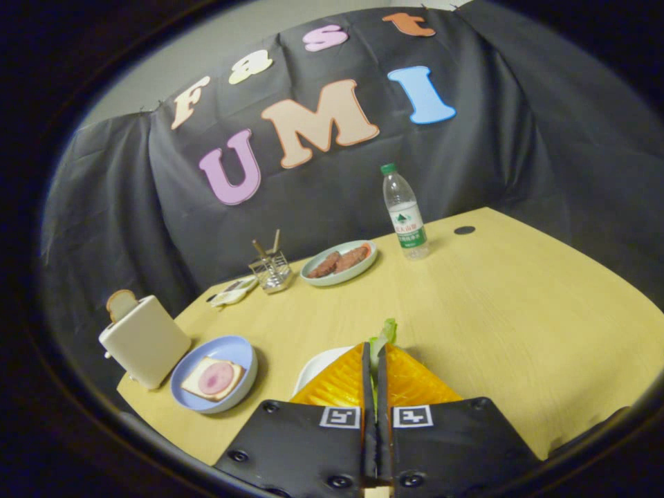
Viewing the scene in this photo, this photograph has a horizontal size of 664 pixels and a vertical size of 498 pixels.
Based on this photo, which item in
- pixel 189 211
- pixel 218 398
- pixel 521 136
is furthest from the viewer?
pixel 189 211

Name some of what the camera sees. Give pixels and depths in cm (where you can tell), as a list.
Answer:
- wire holder [270, 268]
- white tray [317, 366]
- light blue plate [237, 349]: 36.5 cm
- small white dish [232, 292]: 74.3 cm
- cream toaster [145, 339]
- water bottle [404, 213]

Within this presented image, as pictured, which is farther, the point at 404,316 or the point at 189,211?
the point at 189,211

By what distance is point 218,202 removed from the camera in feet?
3.098

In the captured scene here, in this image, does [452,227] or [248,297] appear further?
[248,297]

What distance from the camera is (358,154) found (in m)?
0.760

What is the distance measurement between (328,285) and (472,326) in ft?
1.160

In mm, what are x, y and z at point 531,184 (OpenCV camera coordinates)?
(720, -298, 569)

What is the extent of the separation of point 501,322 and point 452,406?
234 millimetres

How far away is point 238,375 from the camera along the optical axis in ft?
0.890

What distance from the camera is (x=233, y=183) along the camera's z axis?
0.903 m

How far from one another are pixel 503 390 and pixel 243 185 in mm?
1050

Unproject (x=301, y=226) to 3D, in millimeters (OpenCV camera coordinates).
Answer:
(-126, -103, 905)

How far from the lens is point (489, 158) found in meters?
0.595

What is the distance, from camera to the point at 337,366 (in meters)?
0.111

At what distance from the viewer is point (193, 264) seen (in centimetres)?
104.8

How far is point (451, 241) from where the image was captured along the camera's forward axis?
0.518 metres

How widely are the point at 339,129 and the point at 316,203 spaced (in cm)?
33.8
